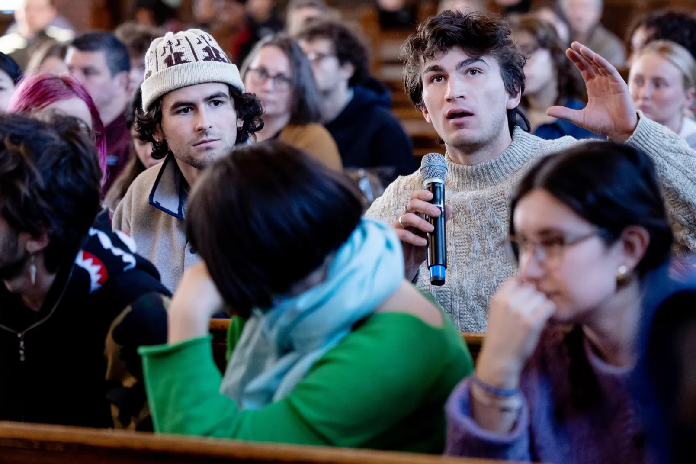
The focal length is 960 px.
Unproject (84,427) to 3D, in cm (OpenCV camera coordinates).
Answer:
(-45, 34, 166)

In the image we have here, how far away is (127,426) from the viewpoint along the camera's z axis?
1.65m

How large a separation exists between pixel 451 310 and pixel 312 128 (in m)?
1.76

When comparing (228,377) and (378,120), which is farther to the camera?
(378,120)

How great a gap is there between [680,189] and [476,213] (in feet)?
1.51

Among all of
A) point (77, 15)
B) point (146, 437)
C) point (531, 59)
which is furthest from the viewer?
point (77, 15)

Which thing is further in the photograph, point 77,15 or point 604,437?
point 77,15

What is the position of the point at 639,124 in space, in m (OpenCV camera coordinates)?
(0.66, -0.24, 2.16)

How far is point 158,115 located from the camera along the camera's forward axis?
2.56m

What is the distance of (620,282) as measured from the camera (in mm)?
1391

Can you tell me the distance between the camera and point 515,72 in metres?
2.36

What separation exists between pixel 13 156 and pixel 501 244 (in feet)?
3.62

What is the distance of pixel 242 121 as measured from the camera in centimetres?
266

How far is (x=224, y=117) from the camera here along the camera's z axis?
2.54 metres

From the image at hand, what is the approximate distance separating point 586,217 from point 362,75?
11.2 ft

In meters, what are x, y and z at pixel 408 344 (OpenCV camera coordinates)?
(0.09, 0.16, 1.39)

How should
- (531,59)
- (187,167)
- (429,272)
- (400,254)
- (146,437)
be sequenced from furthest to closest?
1. (531,59)
2. (187,167)
3. (429,272)
4. (400,254)
5. (146,437)

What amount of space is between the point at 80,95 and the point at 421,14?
25.9ft

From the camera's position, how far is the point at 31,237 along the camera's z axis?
167 centimetres

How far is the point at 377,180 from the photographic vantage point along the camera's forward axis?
12.3ft

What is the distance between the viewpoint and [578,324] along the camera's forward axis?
56.8 inches

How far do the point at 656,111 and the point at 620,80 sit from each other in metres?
1.28

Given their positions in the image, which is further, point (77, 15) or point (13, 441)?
point (77, 15)
